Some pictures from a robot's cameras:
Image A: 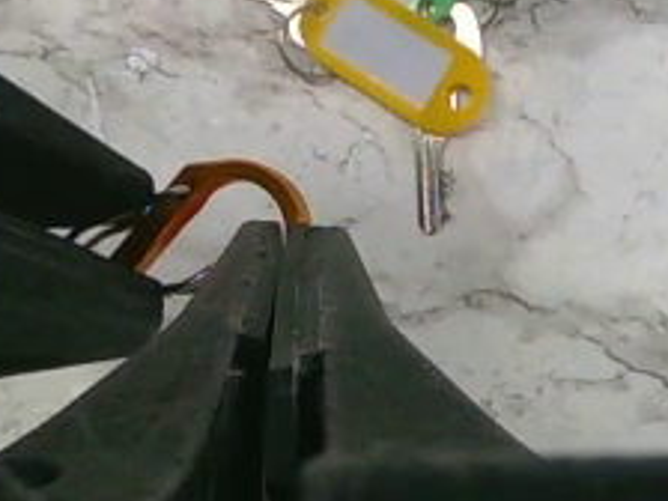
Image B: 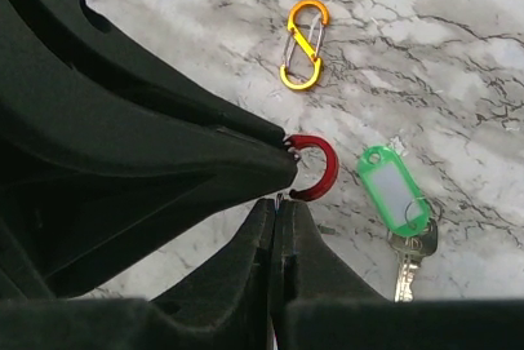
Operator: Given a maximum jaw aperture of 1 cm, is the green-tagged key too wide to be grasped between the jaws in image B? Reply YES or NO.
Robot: YES.
